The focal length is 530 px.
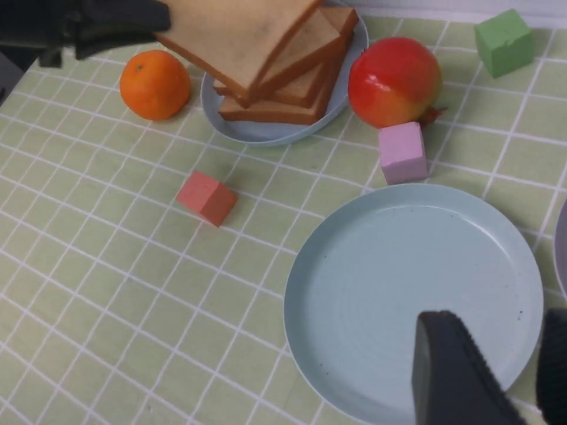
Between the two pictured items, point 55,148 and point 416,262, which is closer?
point 416,262

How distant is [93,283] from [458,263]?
355 mm

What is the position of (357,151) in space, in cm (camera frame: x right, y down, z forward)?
(6.7, -5.6, 49.2)

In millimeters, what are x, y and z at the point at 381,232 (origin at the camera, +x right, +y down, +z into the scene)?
(80, 16, 439)

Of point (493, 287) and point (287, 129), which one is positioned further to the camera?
point (287, 129)

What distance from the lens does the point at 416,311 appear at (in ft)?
1.304

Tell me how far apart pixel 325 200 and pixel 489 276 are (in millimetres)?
155

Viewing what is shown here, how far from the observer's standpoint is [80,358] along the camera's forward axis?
503mm

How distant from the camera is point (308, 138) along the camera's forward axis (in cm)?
52.2

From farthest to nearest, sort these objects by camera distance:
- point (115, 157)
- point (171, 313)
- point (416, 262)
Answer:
1. point (115, 157)
2. point (171, 313)
3. point (416, 262)

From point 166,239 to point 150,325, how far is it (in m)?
0.088

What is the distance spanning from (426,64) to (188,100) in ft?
0.958

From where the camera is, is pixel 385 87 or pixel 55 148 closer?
pixel 385 87

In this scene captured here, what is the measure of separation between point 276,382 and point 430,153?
9.06 inches

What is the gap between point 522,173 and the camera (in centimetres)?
41.8

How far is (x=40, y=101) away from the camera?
0.741 meters

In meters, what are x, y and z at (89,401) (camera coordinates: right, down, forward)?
(-0.173, 0.168, 0.476)

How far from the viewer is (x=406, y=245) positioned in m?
0.425

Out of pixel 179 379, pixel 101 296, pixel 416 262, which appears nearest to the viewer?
pixel 416 262

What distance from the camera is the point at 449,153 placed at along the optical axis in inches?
17.83

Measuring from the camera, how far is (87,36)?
15.73 inches

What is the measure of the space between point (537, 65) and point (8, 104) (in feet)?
2.243

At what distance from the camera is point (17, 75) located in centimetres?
101.1
